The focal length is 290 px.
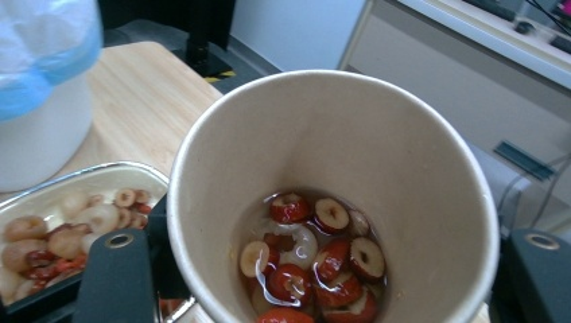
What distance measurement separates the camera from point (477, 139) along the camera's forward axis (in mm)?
1229

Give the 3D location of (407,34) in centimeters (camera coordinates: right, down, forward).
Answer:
(52.2, -54.1, 123.9)

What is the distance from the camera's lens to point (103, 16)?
4.839 ft

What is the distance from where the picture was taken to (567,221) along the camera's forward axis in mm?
1153

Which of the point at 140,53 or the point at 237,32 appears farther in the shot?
the point at 237,32

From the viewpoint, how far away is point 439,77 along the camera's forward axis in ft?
4.016

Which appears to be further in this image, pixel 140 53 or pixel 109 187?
pixel 140 53

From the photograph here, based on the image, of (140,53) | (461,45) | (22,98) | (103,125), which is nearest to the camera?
(22,98)

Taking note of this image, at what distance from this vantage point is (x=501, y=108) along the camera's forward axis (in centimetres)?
112.4

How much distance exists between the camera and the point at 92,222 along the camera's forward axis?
0.634 ft

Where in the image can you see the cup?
(333, 202)

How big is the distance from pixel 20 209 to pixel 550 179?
1.521 m

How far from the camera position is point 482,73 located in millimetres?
1118

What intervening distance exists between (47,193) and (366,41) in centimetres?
141.5

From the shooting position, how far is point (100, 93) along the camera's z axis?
0.481 metres

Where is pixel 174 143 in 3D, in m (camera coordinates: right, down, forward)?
(-0.170, -0.028, 0.451)

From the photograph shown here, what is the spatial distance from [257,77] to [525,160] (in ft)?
4.530

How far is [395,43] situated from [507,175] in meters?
0.861
